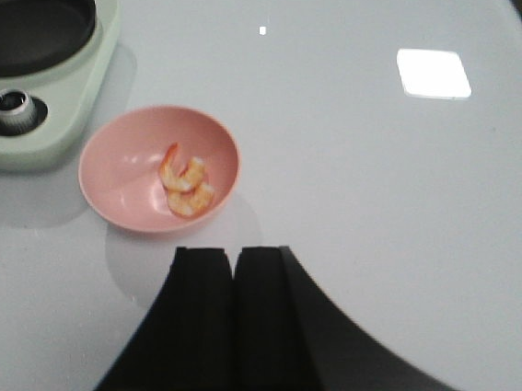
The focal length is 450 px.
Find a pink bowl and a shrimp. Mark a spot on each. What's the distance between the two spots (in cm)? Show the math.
Pink bowl: at (121, 156), depth ≈ 41.4 cm
Shrimp: at (189, 204), depth ≈ 40.1 cm
Difference in the image plane ≈ 7.6 cm
Depth difference = 41.4 - 40.1 = 1.3 cm
Total distance = √(difference in the image plane² + depth difference²) = √(7.6² + 1.3²) = 7.7 cm
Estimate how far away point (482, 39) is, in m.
0.579
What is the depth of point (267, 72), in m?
0.533
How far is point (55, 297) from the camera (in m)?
0.369
